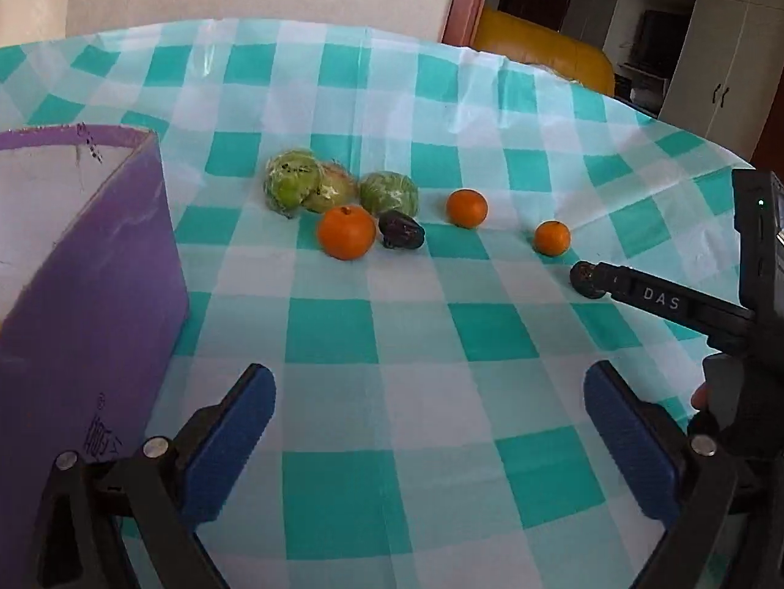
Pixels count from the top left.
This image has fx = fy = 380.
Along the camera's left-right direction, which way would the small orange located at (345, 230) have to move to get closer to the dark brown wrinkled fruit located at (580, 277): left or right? right
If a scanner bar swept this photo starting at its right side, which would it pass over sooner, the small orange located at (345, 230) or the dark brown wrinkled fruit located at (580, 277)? the dark brown wrinkled fruit
